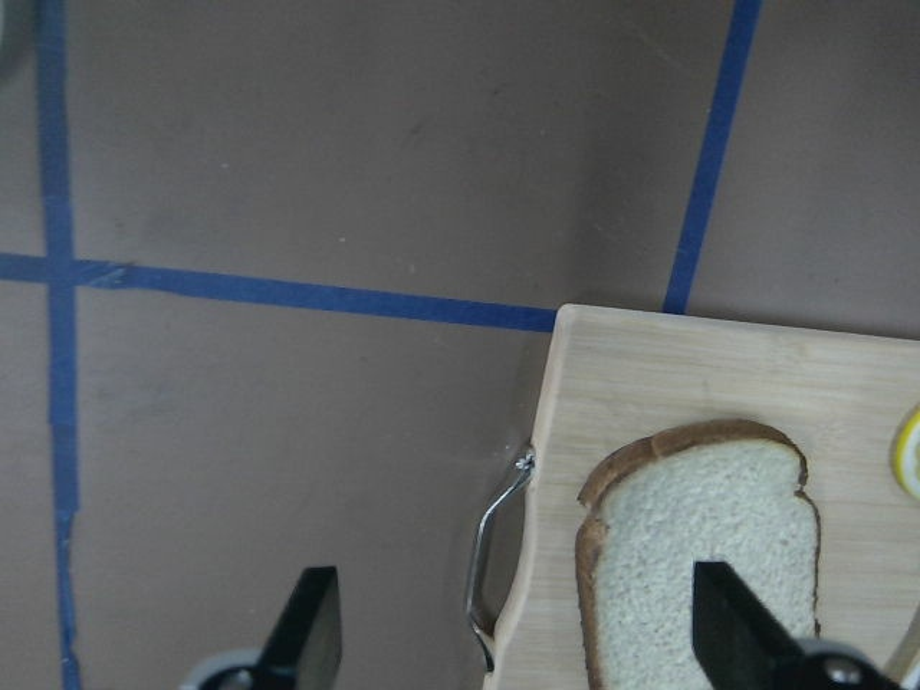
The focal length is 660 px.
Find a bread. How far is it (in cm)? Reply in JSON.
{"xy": [697, 492], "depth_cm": 27.4}
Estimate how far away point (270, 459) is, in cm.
27.5
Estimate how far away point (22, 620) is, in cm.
28.7
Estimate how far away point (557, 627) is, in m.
0.30
